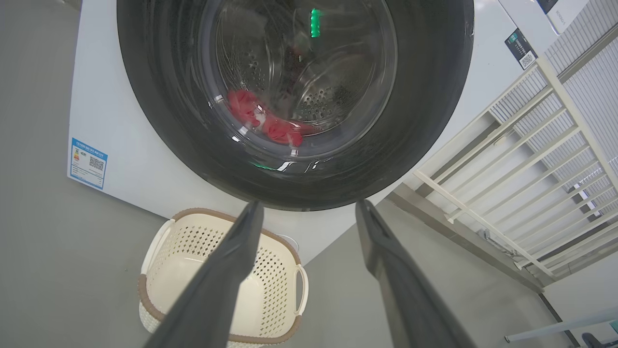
Input: Check whether the distance from the camera to the drum at (332,94) exceeds 200 mm. (Y/N)
Output: Y
Input: Quick one: depth of the spot at (471,273) in mm? Digits only.
Output: 1562
Input: Tell me how far into the scene the spot at (169,47) sits, measured from the camera. [mm] Digits only.
Output: 322
Input: What's the range from the camera to the spot at (492,267) in mm? Digits only.
Output: 1886
Input: am i right that the spot at (237,113) is further from camera than the spot at (497,224)
(Y/N)
Output: N
Input: The spot at (451,87) nearer to the lens than the spot at (501,137)? (Y/N)
Output: Y
